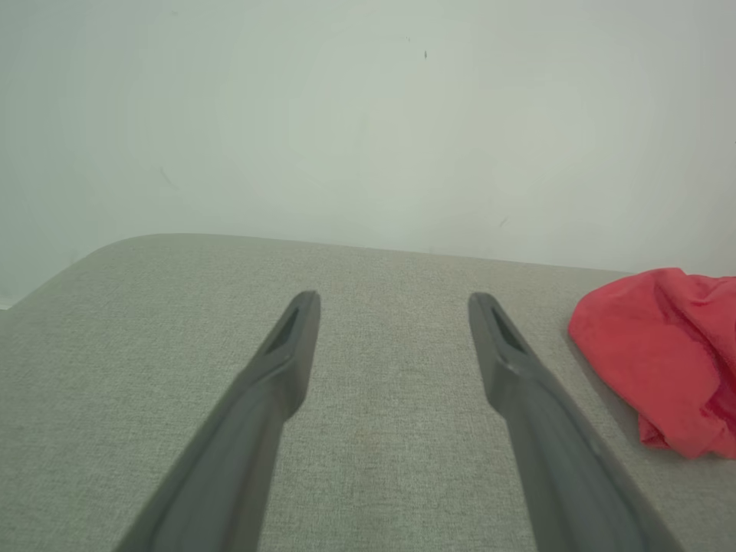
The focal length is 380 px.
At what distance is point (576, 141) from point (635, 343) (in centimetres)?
45.7

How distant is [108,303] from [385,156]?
440mm

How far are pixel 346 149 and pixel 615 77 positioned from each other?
439 millimetres

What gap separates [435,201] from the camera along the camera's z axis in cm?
64.3

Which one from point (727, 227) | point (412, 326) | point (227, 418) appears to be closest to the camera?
point (227, 418)

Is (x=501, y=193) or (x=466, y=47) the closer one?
(x=466, y=47)

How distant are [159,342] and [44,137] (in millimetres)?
533

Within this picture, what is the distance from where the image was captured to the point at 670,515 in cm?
20.1

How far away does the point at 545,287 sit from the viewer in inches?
16.71

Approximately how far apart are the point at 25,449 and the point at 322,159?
51.4cm

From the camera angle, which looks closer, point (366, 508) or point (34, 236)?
point (366, 508)

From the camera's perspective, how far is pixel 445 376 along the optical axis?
0.906 ft

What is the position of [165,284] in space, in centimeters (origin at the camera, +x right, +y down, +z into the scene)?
(-19.7, 0.8, 36.4)

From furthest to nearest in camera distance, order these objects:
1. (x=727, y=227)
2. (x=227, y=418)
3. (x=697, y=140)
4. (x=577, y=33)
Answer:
(x=727, y=227), (x=697, y=140), (x=577, y=33), (x=227, y=418)

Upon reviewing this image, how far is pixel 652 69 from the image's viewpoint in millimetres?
562

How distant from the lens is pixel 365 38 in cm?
54.3

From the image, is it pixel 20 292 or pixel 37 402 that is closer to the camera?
pixel 37 402

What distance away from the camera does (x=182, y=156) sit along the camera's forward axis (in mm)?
604

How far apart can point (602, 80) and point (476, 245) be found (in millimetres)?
323

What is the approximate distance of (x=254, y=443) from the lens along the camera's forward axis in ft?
0.23

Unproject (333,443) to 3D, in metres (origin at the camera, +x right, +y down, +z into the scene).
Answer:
(-0.021, 0.103, 0.224)

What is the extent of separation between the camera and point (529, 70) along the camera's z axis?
0.56 m

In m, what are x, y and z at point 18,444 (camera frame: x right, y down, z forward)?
(-0.207, 0.099, 0.209)
